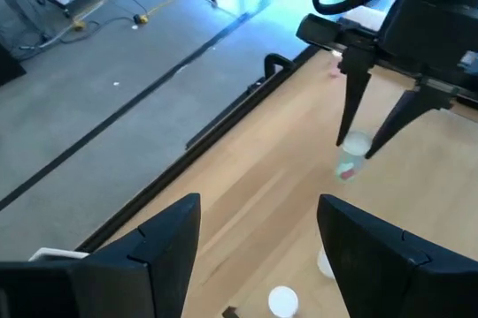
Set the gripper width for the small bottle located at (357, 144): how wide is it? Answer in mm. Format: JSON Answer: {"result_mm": 25}
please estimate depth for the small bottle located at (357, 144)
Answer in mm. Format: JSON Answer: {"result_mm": 267}
